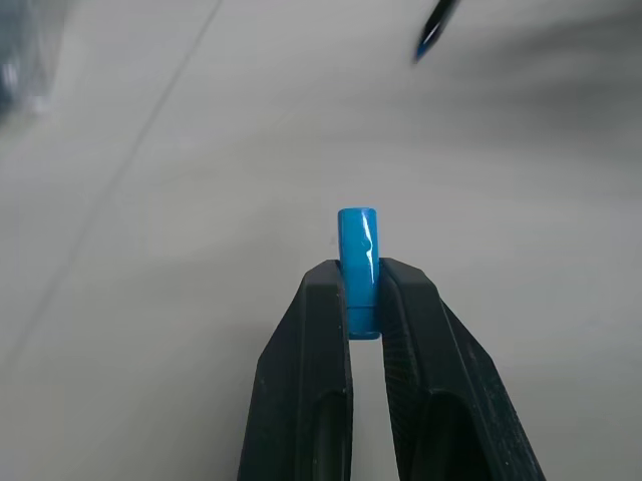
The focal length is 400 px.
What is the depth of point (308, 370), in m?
0.062
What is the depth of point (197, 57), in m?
0.242
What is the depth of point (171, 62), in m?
0.244
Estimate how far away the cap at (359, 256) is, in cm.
9.5
